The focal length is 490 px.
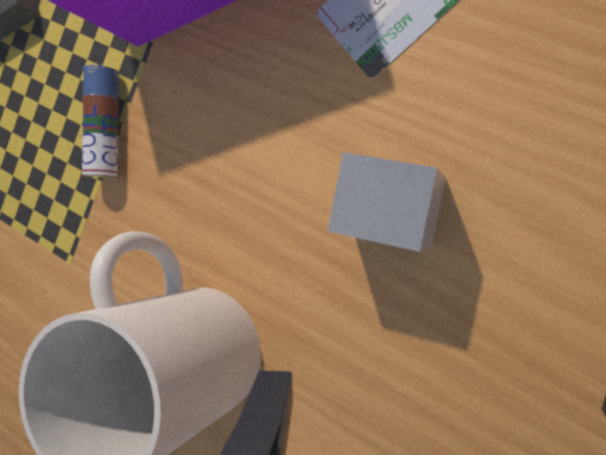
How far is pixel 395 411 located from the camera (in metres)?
0.270

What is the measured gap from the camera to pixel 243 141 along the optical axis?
30.4cm

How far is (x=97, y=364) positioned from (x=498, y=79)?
0.882 feet

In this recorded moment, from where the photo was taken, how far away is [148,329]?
229 mm

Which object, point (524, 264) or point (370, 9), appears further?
point (370, 9)

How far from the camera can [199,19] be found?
31.5 cm

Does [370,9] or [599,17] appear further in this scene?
[370,9]

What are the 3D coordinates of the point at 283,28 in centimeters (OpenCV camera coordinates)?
(-1.1, -11.9, 29.4)

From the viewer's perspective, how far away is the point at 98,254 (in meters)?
0.245

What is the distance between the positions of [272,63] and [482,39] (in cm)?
12.2

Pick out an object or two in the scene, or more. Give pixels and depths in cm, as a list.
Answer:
- block [386,201]: 22.5 cm
- battery [99,121]: 32.0 cm
- mug [109,381]: 28.9 cm

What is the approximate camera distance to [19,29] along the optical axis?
37.0 cm

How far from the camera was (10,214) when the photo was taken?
0.374 metres

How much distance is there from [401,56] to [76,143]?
0.232 metres

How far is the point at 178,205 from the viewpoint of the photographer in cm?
32.2

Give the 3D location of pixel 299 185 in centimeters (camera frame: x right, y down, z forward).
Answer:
(-0.2, -2.5, 29.1)

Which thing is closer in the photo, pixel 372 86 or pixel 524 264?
pixel 524 264

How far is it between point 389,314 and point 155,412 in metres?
0.129
